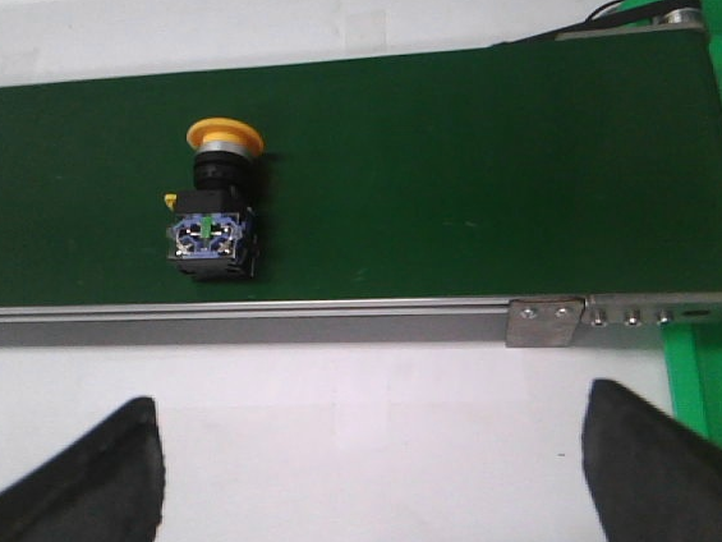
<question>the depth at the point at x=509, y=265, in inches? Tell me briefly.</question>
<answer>Approximately 11.8 inches.</answer>
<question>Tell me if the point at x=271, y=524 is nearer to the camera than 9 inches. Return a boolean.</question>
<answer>False</answer>
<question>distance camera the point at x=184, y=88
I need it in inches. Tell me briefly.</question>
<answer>That's 15.0 inches.</answer>
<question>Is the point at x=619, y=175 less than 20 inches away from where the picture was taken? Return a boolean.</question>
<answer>True</answer>
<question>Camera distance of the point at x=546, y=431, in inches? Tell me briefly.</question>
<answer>It's about 13.1 inches away.</answer>
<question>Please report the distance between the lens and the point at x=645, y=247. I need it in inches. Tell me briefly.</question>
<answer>It's about 11.5 inches away.</answer>
